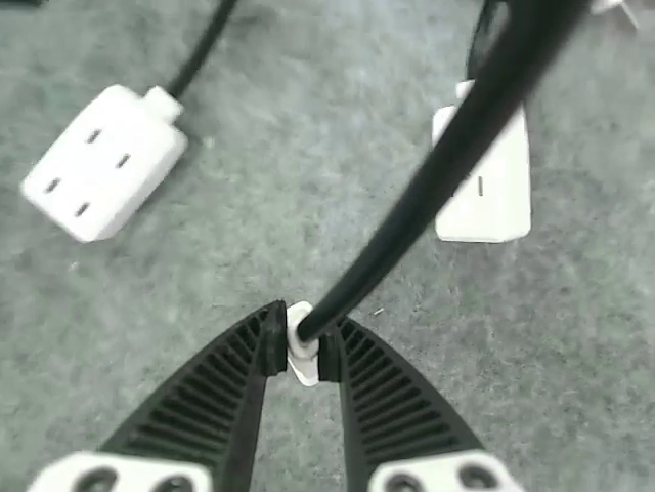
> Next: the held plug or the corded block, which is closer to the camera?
held plug
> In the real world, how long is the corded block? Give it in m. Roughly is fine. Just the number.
0.06
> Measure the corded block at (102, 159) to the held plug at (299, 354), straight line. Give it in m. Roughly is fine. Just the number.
0.10
